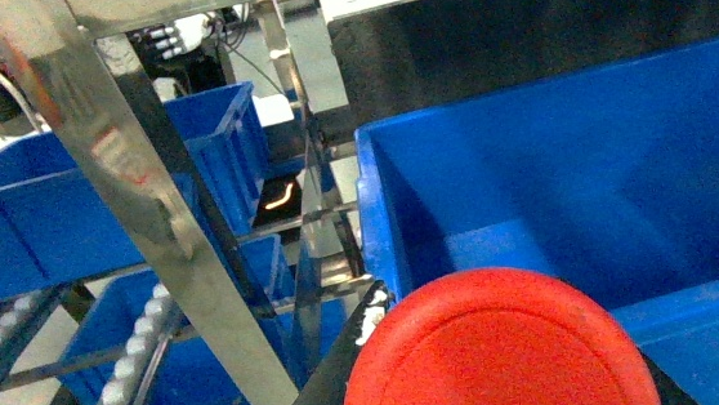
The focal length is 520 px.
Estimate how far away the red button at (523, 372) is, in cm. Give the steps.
Physical size ≈ 3.7 cm
Endpoints: (352, 372), (650, 372)
Size in the image = 650 − 352 = 298 px
Depth = focal length × physical size / size in the image = 520 × 3.7 / 298 = 6.5 cm
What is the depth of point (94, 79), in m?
0.229
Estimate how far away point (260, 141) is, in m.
1.007
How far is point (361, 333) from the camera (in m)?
0.070
